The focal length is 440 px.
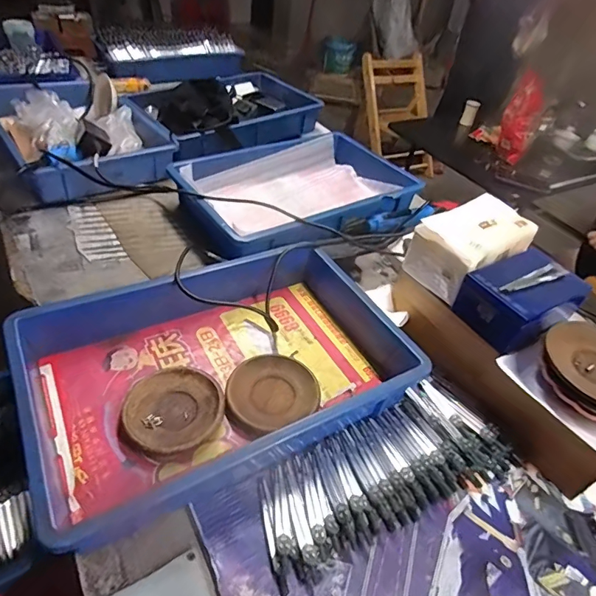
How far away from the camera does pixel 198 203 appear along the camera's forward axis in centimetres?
74.0

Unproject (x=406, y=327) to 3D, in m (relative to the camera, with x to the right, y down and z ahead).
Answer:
(0.160, 0.044, 0.647)

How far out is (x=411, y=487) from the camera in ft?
1.559

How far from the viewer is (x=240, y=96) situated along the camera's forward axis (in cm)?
115.4

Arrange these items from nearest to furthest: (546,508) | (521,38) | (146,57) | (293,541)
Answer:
(293,541) < (546,508) < (146,57) < (521,38)

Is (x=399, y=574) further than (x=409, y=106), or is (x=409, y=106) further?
(x=409, y=106)

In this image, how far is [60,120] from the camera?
0.886 m

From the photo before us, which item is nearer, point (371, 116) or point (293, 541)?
point (293, 541)

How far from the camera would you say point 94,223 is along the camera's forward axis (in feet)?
2.578

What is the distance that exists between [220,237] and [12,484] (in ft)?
1.388

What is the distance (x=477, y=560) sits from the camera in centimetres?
44.8

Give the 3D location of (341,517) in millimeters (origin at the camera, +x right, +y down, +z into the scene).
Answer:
(44, 219, 437)

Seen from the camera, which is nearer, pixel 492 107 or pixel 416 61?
pixel 492 107

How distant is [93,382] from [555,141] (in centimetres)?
154.8

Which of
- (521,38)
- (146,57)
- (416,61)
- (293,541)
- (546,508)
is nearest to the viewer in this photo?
(293,541)

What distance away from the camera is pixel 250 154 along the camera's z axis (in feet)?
3.027

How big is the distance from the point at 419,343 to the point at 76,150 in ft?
2.413

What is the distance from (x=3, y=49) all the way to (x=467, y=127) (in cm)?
146.9

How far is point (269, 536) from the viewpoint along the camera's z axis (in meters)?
0.435

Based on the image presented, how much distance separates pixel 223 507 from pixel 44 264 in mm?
479

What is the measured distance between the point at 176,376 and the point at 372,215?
472 millimetres

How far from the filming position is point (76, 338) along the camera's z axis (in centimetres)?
56.2

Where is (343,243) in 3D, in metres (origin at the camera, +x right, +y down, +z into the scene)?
(0.075, -0.090, 0.729)
